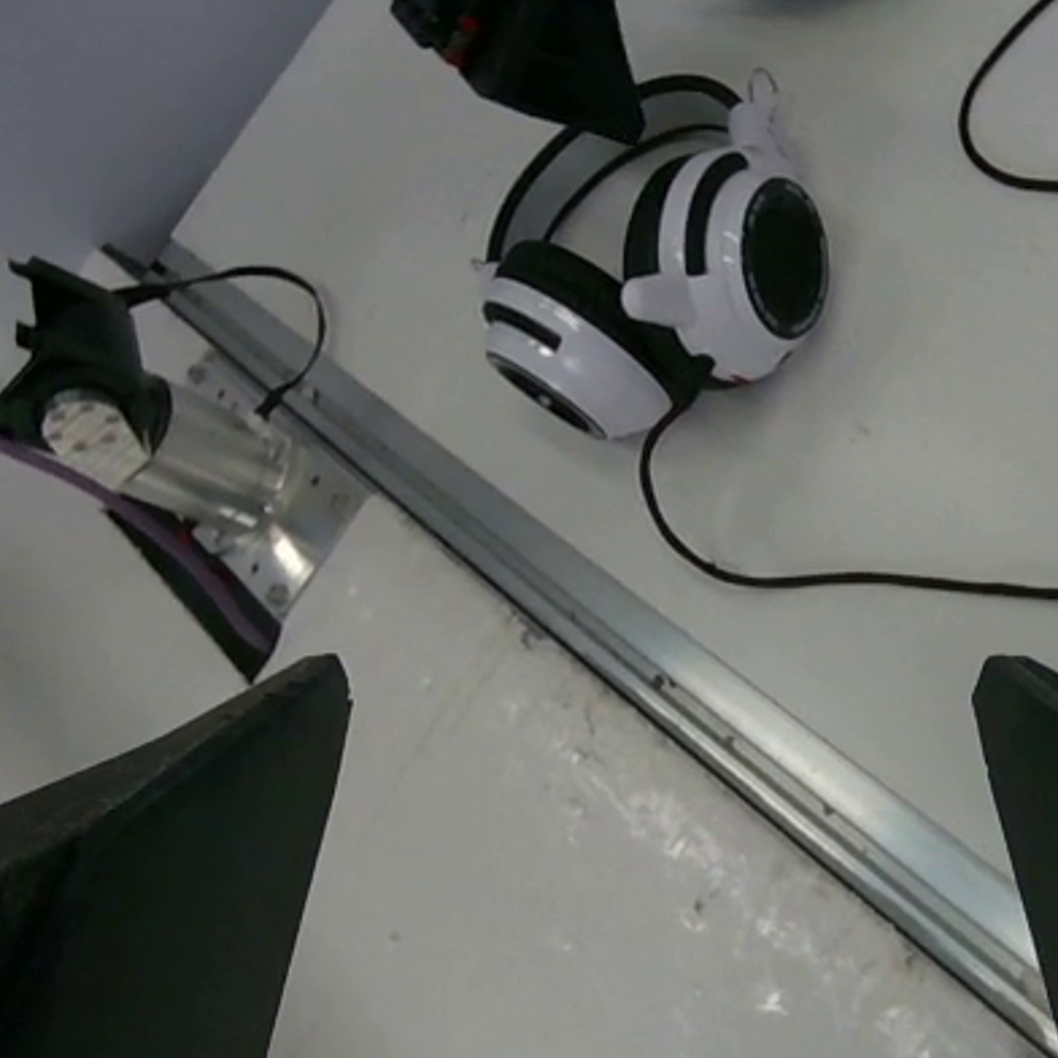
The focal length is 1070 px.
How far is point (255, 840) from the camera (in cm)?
11.7
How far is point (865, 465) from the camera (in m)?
0.453
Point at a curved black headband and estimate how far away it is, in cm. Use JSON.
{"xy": [678, 103], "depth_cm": 55.1}
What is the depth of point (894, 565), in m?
0.432
